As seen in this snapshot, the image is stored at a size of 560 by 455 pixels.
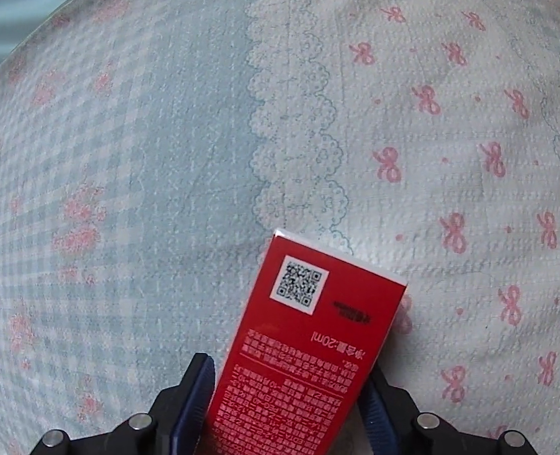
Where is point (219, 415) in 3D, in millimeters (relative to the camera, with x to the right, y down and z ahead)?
(-19, 57, 81)

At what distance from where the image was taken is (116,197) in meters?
0.148

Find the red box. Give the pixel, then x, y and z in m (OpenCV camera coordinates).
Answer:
(306,371), at (0.007, 0.040, 0.079)

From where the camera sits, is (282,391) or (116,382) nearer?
(282,391)

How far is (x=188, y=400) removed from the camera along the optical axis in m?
0.076

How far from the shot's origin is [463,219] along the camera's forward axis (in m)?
0.107

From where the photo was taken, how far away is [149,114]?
15.0cm

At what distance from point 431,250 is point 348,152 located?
5.1cm

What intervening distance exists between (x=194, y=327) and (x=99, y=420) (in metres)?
0.101

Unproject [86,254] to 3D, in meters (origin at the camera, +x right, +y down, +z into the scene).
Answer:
(-0.108, 0.011, 0.149)

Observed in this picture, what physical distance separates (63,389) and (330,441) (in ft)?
0.590

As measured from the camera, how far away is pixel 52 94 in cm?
18.2

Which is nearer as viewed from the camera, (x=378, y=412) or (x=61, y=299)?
(x=378, y=412)

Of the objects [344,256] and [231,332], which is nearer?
[344,256]

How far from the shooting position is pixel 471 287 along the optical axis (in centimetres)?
10.2

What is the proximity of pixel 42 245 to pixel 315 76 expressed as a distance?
0.191 m

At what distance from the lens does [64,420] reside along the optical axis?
0.145 m

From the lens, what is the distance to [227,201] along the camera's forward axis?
0.132 meters
